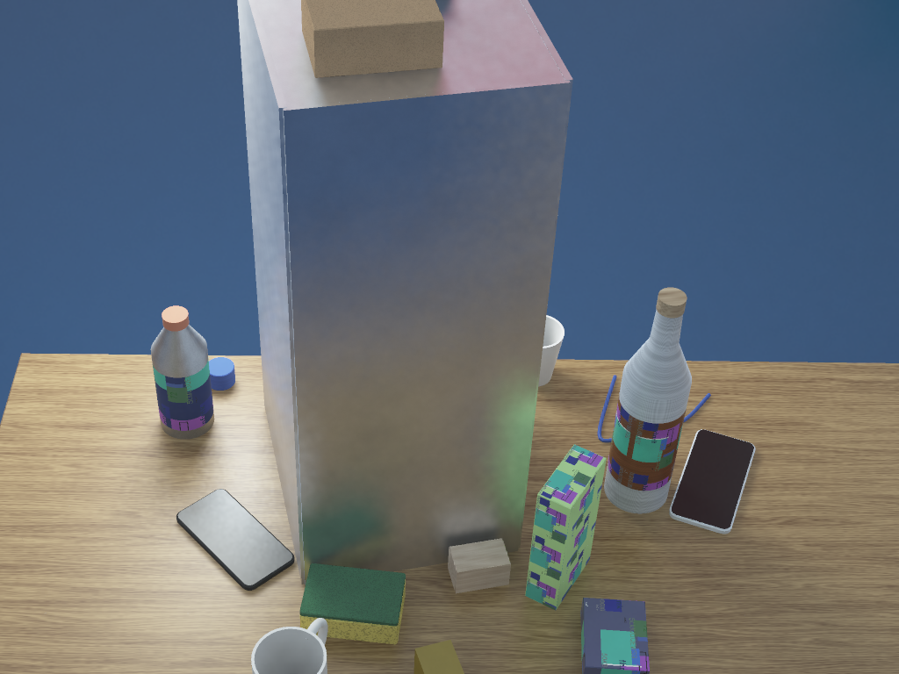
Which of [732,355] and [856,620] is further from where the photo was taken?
[732,355]

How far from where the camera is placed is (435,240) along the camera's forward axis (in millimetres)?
1272

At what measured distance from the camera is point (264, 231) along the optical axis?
1.43 m

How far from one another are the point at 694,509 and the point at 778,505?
0.344 feet

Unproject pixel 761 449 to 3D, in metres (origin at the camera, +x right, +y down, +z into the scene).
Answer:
(0.384, 0.139, 1.738)

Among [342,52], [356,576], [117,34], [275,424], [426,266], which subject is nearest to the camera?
[342,52]

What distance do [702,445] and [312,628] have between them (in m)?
0.56

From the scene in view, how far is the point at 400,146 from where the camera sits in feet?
3.92

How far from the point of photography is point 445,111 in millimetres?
1181

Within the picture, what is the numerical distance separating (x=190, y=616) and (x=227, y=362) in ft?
1.23

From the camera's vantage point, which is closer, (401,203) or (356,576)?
(401,203)

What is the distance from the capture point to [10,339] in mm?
2808

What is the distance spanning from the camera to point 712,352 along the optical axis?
2862 millimetres

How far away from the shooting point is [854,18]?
3.92 m

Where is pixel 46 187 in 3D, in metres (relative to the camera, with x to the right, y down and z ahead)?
(-0.912, -0.338, 3.189)

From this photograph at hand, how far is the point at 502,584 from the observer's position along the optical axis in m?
1.56

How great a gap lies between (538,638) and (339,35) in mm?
698

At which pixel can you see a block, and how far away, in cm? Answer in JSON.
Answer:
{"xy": [478, 565], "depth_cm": 153.7}
